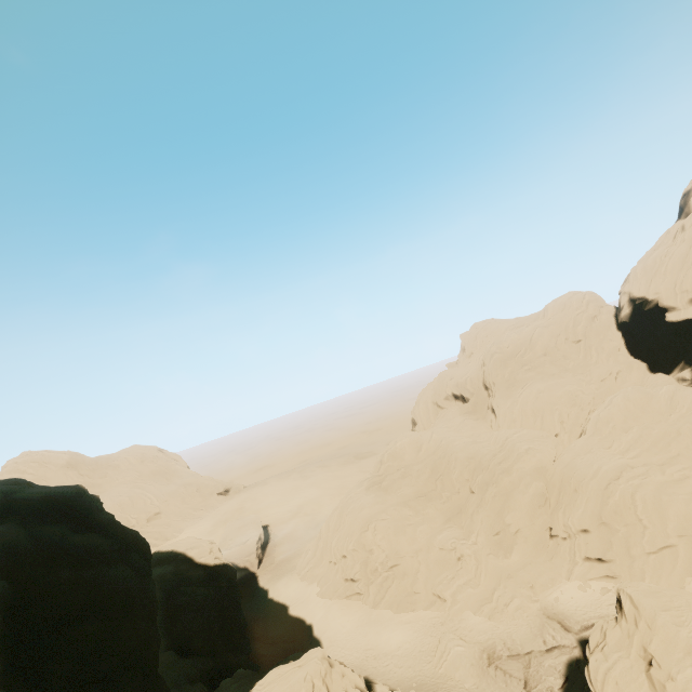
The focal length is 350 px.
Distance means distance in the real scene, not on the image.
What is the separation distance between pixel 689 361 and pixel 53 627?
6678cm

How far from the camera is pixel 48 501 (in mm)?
27922

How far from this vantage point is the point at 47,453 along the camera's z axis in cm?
7550

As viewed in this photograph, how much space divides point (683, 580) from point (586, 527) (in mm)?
7656

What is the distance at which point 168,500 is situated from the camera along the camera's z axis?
249 ft

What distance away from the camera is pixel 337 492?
243 ft

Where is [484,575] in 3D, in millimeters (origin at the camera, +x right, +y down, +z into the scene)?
(14833, 24529, 36938)

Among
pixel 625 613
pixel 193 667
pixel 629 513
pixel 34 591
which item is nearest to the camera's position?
pixel 625 613

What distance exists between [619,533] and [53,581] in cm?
4665

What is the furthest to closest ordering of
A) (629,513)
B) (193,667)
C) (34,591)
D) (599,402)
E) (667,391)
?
1. (599,402)
2. (667,391)
3. (629,513)
4. (193,667)
5. (34,591)

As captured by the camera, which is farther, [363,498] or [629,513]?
[363,498]

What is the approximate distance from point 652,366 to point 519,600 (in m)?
37.8

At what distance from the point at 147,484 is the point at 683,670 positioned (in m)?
85.8

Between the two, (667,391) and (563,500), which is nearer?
(563,500)

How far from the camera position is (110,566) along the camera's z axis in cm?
2609

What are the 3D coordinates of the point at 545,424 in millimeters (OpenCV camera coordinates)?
(26774, 10521, 46438)

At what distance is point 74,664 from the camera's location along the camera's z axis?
805 inches

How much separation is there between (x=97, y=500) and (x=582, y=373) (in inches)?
2453

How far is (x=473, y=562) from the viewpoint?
3784 cm

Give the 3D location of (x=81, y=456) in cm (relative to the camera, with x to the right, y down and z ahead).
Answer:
(-5931, 2486, 7762)

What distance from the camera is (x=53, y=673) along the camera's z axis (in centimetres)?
1988

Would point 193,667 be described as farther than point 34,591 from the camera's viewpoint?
Yes

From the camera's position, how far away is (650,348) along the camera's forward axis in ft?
161
